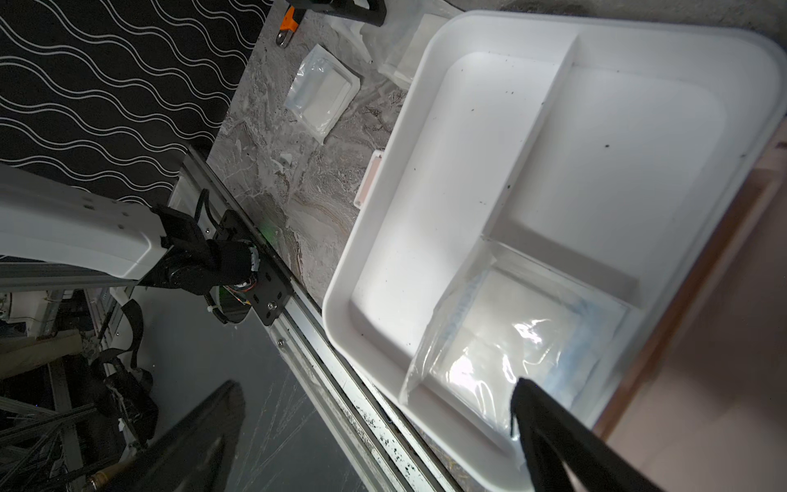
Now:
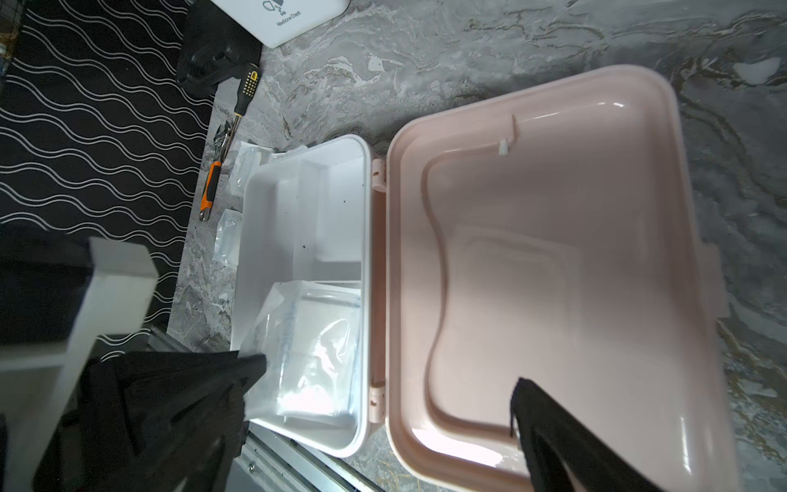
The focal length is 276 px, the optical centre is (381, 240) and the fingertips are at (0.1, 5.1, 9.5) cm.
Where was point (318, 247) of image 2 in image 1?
[521, 196]
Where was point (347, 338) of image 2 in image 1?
[548, 347]
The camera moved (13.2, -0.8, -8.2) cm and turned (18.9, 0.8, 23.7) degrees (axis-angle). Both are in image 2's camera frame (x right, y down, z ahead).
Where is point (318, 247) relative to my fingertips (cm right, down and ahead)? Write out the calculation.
In image 1: (521, 196)
Lens distortion: small
Corrected for the turn = (521, 196) rotated by (-18.9, -0.8, -23.7) degrees = (502, 235)
Disparity in x = 502 - 318 = 184 px
Pixels from centre = 502 - 381 = 121 px
Depth = (focal length · move right - pixels from centre · move ahead) / disparity = (276 · 13.2 - 121 · (-8.2)) / 184 = (3643.2 - (-992.2)) / 184 = 4635.4 / 184 = 25.2 cm
Right of the camera = (x - centre x) · depth / focal length = (318 - 381) · 25.2 / 276 = -5.8 cm
Down from the camera = (y - centre y) · depth / focal length = (247 - 240) · 25.2 / 276 = 0.6 cm
Offset = (right, down, depth) - fingertips = (-5.8, 0.6, 25.2) - (0.1, 5.1, 9.5) = (-5.9, -4.5, 15.7) cm
Between the fingers? no
